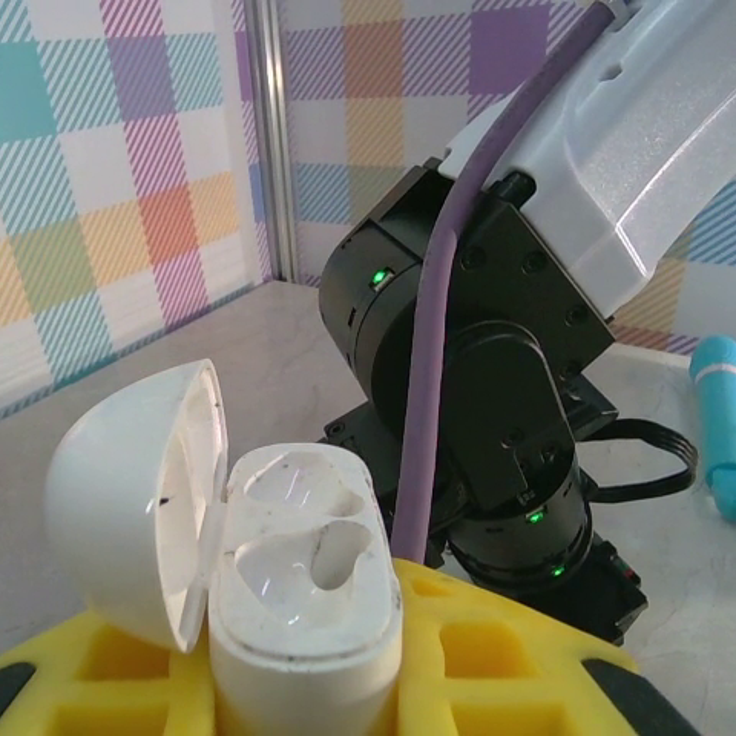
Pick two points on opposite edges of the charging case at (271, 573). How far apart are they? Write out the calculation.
True span ≈ 4.3 cm
Opposite edges: (87, 412), (393, 680)
Apparent span = sqrt((393 - 87)^2 + (680 - 412)^2) = 407 px
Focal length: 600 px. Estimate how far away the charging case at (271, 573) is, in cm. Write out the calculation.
Distance from the camera = focal length * true span / apparent span = 600 * 4.3 / 407 = 6.3 cm
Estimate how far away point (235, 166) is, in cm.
87.3
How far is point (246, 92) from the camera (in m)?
0.86
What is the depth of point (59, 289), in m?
0.68
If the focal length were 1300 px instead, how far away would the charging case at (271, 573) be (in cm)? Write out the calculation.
Distance from the camera = focal length * true span / apparent span = 1300 * 4.3 / 407 = 13.7 cm
